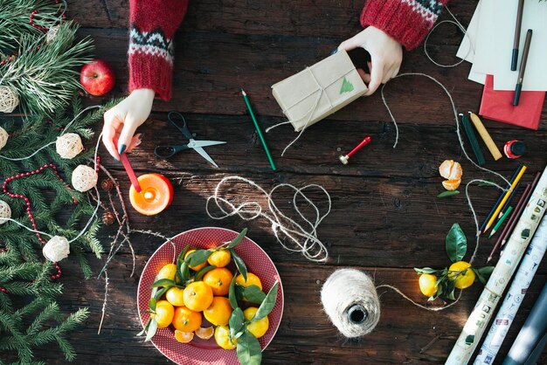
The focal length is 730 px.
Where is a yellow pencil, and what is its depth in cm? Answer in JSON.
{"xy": [505, 198], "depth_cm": 145.0}
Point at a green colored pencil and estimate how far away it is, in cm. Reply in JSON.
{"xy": [258, 129], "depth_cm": 144.0}
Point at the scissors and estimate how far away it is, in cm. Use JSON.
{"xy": [189, 135], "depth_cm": 144.3}
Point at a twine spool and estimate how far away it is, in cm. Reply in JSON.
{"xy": [351, 302], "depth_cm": 130.3}
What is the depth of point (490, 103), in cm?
144.9
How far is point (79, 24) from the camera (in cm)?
145.1
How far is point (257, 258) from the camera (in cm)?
140.8
